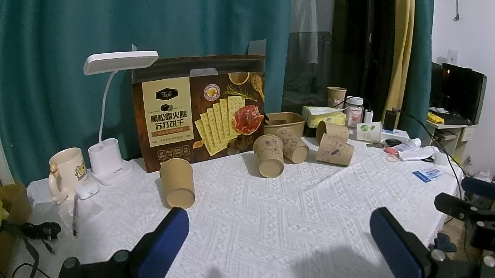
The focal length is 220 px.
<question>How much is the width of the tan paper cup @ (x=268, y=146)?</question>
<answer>around 6.0 cm</answer>
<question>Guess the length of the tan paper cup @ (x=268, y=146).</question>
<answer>around 10.3 cm</answer>
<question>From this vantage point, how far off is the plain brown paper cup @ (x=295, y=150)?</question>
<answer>around 52.1 cm</answer>
